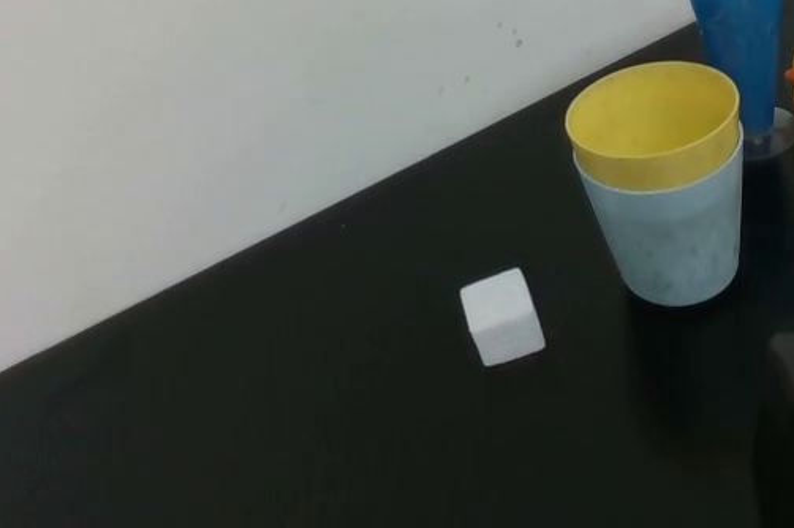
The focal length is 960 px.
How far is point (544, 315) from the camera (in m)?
0.518
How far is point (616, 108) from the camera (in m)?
0.481
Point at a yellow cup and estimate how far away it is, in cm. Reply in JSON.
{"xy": [654, 125], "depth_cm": 48.1}
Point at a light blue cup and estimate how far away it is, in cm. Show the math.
Location: (676, 236)
Opposite edges: (606, 239), (741, 211)
Size in the image = sqrt((741 - 606)**2 + (239 - 211)**2) = 138 px
Physical size ~ 6.7 cm
Distance from the camera = focal length * physical size / size in the image = 960 * 6.7 / 138 = 46.6 cm
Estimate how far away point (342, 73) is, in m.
0.615
